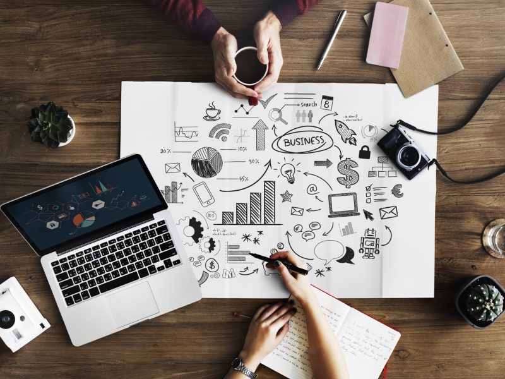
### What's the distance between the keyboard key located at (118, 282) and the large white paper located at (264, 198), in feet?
1.2 feet.

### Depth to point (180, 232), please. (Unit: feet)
4.3 feet.

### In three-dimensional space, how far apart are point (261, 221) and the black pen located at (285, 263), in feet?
0.4 feet.

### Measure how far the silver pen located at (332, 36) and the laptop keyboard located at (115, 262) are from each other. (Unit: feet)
2.3 feet.

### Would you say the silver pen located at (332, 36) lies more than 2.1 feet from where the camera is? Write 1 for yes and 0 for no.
1

